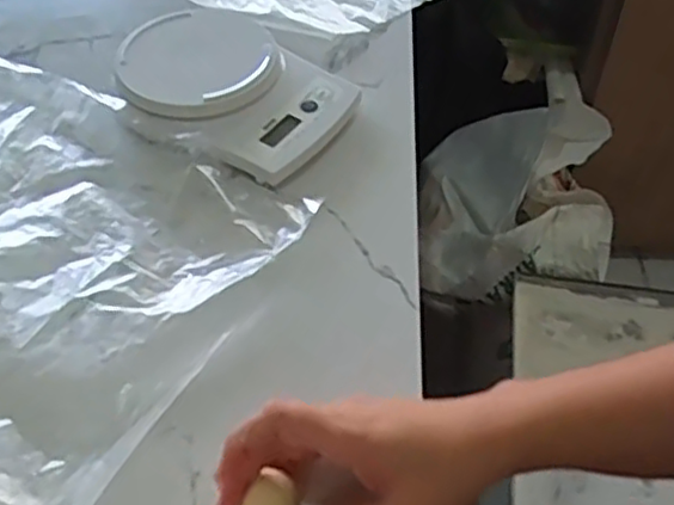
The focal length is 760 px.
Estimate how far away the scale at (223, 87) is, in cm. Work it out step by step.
Opposite edges: (136, 29), (323, 150)
Actual span: about 18.0 cm
Apparent span = sqrt((323 - 136)^2 + (150 - 29)^2) = 223 px
Distance from the camera = focal length * actual span / apparent span = 760 * 18.0 / 223 = 61.3 cm
